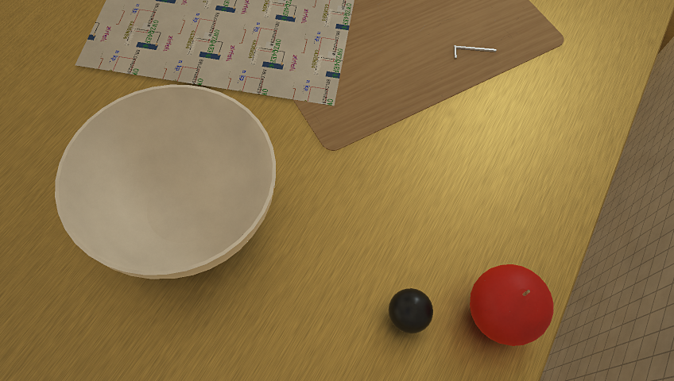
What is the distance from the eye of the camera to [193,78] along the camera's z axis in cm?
60.1

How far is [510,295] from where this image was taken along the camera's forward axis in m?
0.442

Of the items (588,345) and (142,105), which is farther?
(588,345)

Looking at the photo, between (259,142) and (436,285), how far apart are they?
0.713 feet

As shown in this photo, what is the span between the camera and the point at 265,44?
0.628m

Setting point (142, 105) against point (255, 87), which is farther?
point (255, 87)

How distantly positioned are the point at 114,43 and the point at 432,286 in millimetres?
452

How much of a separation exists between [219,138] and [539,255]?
340 mm

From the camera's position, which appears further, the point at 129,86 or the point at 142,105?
the point at 129,86

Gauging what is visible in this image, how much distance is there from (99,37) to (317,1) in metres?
0.262

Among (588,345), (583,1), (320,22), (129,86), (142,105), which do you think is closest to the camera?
(142,105)

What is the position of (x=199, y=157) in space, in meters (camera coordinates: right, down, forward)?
(-0.142, -0.034, 0.546)

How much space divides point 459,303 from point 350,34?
0.342m

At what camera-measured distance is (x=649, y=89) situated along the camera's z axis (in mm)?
1357

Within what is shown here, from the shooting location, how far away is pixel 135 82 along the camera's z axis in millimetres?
596

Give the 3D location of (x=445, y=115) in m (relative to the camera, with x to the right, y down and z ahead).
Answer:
(0.122, -0.085, 0.598)

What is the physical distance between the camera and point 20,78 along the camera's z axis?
591mm

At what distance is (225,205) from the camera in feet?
1.738

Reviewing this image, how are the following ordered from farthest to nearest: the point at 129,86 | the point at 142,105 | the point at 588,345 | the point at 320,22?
the point at 588,345, the point at 320,22, the point at 129,86, the point at 142,105

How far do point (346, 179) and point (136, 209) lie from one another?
21.2 cm

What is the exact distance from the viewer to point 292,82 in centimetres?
60.5

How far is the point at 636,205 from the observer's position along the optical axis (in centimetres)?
103.3

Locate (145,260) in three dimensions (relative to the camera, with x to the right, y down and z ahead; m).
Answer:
(-0.174, 0.064, 0.483)
